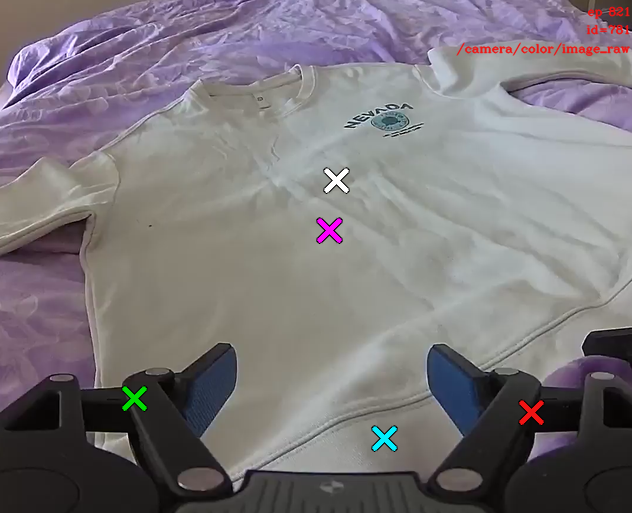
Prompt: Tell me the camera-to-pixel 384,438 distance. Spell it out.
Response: Nineteen centimetres

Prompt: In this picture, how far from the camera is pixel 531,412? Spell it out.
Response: Eight centimetres

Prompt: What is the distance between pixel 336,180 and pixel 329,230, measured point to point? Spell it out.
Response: Eight centimetres

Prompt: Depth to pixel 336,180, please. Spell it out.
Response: Forty-two centimetres

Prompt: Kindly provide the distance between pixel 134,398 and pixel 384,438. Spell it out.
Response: Fourteen centimetres

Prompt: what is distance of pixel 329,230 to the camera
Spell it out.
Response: Thirty-six centimetres

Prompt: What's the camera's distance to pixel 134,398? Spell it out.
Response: Eight centimetres

